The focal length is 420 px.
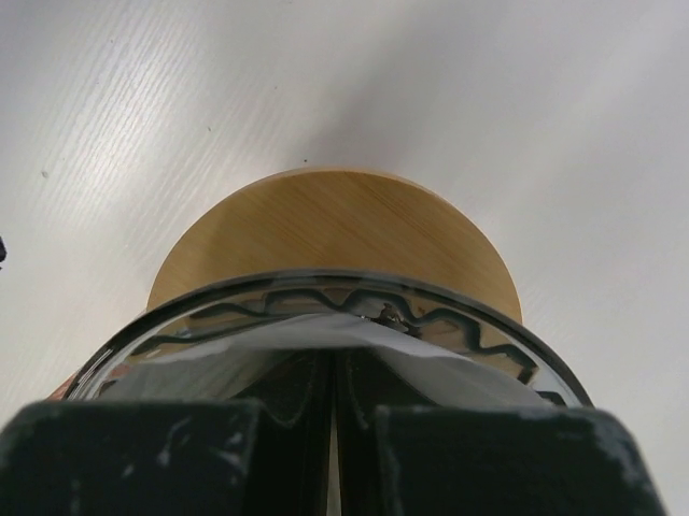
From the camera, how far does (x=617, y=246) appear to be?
0.27 metres

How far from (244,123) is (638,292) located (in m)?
0.28

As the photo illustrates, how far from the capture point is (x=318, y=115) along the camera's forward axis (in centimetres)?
24.6

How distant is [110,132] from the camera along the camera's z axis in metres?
0.25

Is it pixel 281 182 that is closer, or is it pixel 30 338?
pixel 281 182

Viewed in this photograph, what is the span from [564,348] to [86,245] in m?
0.33

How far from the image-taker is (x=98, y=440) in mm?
31

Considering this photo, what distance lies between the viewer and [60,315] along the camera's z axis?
0.29 meters

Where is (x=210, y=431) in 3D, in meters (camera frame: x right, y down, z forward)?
(-0.010, 0.013, 0.032)

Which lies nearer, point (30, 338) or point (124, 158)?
point (124, 158)

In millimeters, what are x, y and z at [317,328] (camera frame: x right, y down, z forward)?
(-7, 18, 111)

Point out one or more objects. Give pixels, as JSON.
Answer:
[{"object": "glass dripper", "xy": [323, 298]}, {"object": "white coffee filter", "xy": [204, 371]}]

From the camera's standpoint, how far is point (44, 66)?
0.23 meters

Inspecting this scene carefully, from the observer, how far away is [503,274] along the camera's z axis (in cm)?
12.2

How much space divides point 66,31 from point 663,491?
53.4 cm

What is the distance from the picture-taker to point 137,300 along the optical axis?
11.13 inches

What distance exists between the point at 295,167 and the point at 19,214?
177 mm

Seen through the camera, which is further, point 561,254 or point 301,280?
point 561,254
